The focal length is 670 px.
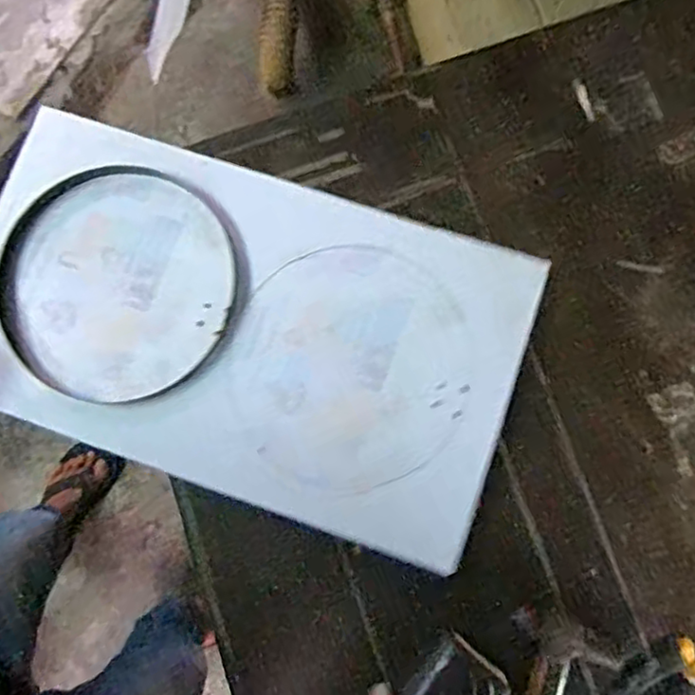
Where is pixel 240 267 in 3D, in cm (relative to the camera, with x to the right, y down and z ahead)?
(-9.1, -6.7, 57.2)

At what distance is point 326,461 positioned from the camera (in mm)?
538

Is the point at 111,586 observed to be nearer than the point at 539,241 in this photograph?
No

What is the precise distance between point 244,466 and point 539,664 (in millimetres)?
275

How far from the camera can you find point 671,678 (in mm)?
502

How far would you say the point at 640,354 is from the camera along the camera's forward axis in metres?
0.575

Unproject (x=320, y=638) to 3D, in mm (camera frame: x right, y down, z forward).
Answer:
(-24, 251, 572)

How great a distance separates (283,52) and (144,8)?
0.570 m

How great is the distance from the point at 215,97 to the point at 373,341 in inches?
26.19

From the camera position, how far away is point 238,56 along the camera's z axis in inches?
41.20

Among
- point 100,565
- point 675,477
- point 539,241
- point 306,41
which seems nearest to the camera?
point 675,477

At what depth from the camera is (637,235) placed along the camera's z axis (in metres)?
0.593

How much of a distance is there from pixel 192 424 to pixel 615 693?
38.3 cm

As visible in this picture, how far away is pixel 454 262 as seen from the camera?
0.566m

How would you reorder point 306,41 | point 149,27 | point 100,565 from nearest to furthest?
point 306,41
point 100,565
point 149,27

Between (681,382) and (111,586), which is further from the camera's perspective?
(111,586)

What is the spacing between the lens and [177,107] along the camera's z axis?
106.6 cm

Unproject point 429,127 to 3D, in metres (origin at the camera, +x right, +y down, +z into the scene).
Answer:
(0.073, -0.195, 0.606)

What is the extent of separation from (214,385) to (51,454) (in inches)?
37.97

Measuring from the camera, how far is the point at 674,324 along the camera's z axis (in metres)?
0.569

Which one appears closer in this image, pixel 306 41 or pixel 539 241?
pixel 539 241

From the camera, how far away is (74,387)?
1.793ft

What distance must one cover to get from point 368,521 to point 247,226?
267 mm
